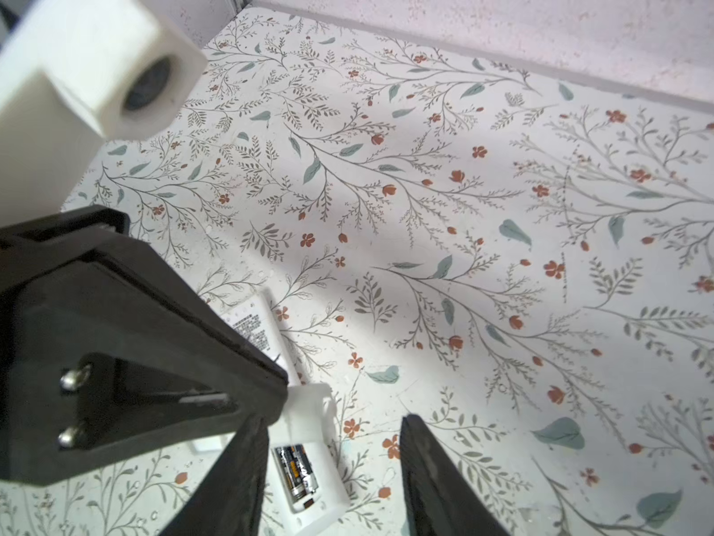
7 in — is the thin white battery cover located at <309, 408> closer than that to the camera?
Yes.
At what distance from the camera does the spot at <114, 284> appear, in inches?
3.3 in.
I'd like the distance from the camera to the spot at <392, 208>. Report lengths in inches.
12.9 in.
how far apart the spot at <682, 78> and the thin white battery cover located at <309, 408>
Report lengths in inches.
20.2 in.
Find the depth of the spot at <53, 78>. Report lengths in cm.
6.4 cm.
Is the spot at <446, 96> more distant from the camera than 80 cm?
No.
